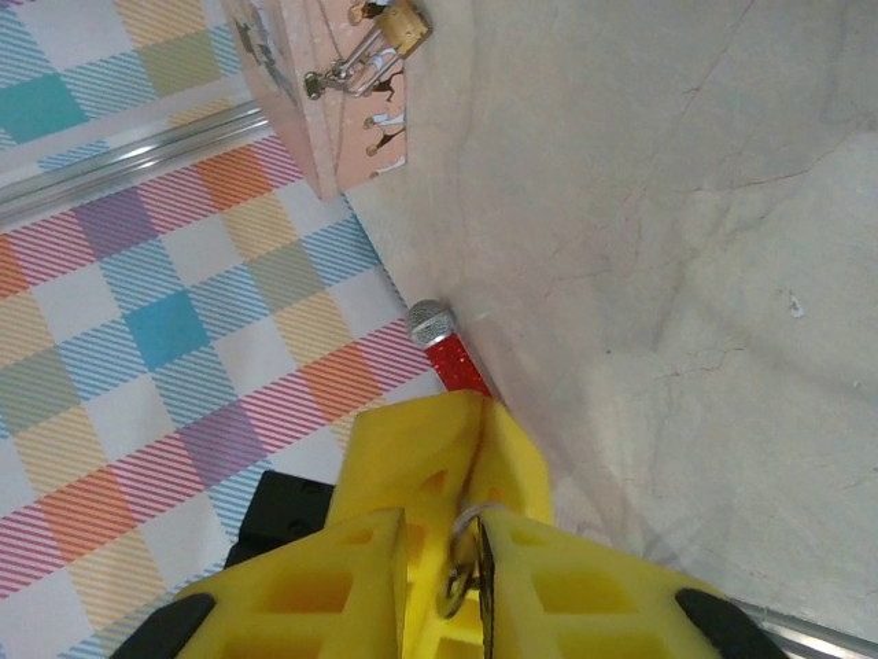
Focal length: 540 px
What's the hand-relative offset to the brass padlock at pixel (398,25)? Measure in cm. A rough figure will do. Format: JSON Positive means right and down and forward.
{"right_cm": -3, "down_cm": -10, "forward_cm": 33}

